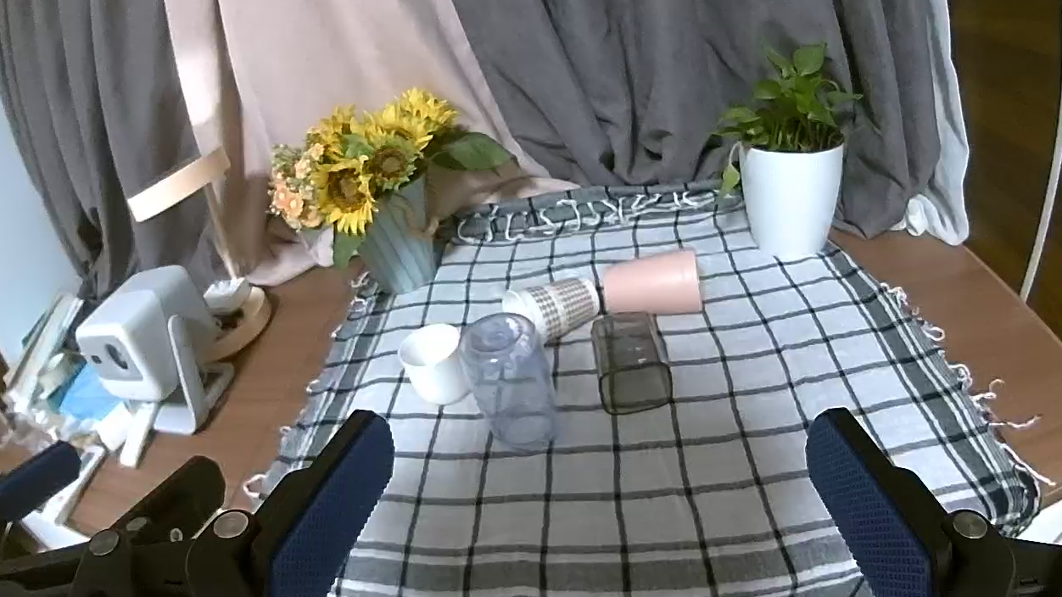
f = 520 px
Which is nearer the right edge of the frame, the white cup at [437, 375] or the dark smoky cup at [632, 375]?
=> The dark smoky cup.
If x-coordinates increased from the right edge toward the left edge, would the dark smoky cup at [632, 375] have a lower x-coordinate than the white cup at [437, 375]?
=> Yes.
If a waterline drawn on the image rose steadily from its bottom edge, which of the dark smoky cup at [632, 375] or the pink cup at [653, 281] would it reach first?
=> The dark smoky cup.
